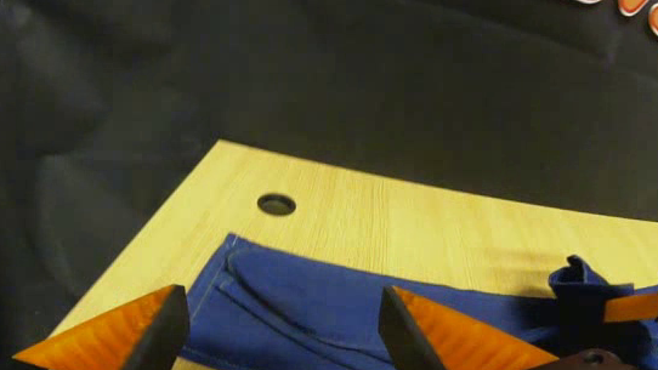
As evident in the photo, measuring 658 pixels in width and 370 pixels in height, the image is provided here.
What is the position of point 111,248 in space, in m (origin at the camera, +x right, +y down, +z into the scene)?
(-0.398, 0.148, 0.637)

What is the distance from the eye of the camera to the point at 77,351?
9.0 centimetres

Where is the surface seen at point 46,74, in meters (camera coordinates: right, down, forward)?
(-0.426, -0.175, 0.451)

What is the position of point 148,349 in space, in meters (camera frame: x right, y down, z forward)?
(-0.053, 0.061, 0.102)

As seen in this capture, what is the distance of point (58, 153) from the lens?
1.741 ft

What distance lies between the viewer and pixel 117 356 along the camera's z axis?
93 mm

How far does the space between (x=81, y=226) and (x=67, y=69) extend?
1.066 feet

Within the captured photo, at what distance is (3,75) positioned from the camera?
0.426 meters

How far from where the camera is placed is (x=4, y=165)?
1.588ft

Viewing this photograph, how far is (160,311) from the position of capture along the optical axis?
12.5 cm

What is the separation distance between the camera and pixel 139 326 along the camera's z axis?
0.112 m

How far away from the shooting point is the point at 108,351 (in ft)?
0.308

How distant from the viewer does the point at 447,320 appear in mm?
124
